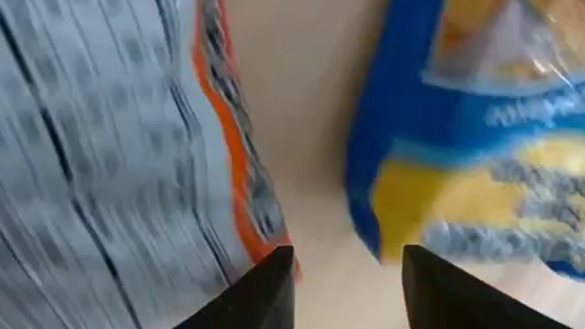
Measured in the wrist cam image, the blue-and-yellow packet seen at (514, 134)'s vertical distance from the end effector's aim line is three centimetres up.
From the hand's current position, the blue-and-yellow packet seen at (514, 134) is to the right.
